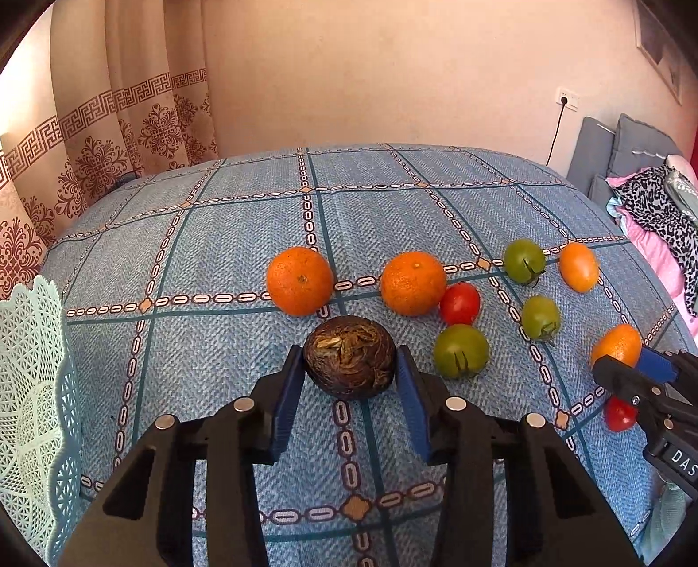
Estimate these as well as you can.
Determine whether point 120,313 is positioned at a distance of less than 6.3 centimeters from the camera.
Nope
